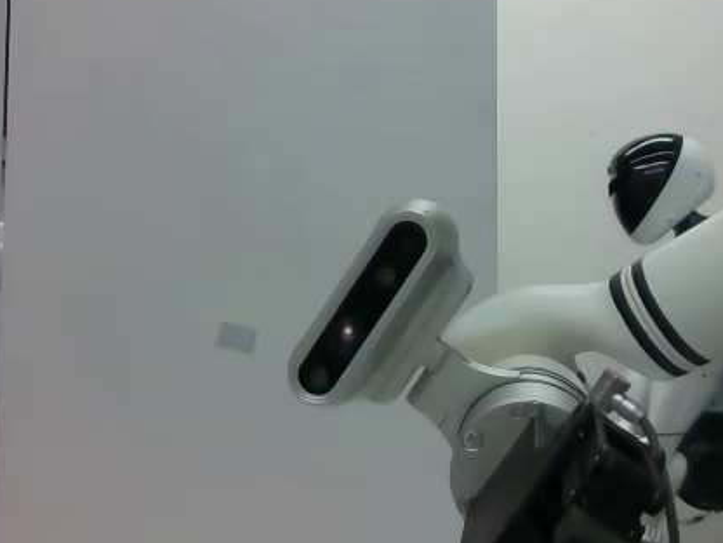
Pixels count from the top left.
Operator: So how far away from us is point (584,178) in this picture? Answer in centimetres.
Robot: about 245.5 centimetres
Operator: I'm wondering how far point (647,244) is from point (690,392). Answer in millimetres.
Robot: about 328 millimetres
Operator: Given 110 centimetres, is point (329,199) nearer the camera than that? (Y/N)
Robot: Y
